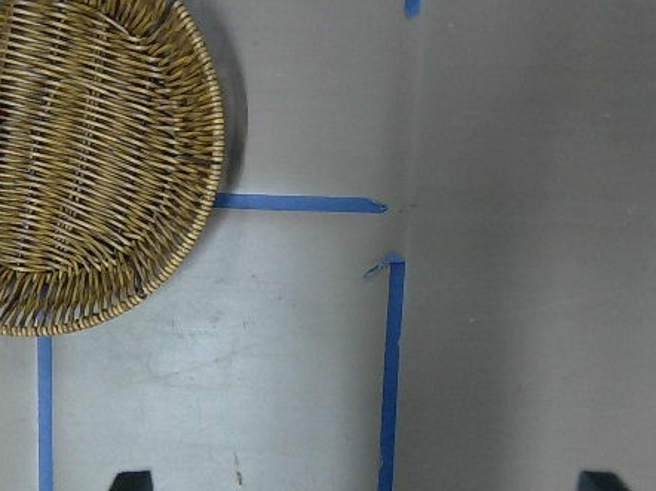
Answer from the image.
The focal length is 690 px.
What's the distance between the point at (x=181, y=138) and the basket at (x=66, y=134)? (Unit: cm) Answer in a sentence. In the real scene, the point at (x=181, y=138) and the basket at (x=66, y=134) are separated by 7.8 centimeters, point to point.
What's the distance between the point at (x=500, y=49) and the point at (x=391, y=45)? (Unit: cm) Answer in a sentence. In the real scene, the point at (x=500, y=49) and the point at (x=391, y=45) are separated by 7.0 centimeters, point to point.
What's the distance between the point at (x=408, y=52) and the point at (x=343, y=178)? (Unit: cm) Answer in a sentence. In the real scene, the point at (x=408, y=52) and the point at (x=343, y=178) are separated by 9.1 centimeters, point to point.
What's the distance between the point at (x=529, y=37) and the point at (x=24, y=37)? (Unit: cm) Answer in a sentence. In the real scene, the point at (x=529, y=37) and the point at (x=24, y=37) are separated by 32.5 centimeters, point to point.
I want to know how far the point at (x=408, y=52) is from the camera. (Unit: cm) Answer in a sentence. In camera coordinates, the point at (x=408, y=52) has a depth of 44.8 centimeters.
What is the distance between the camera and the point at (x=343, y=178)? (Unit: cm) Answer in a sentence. The distance between the lens and the point at (x=343, y=178) is 45.6 centimeters.
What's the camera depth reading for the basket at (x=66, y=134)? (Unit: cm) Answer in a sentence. The basket at (x=66, y=134) lies at roughly 44.7 centimeters from the camera.
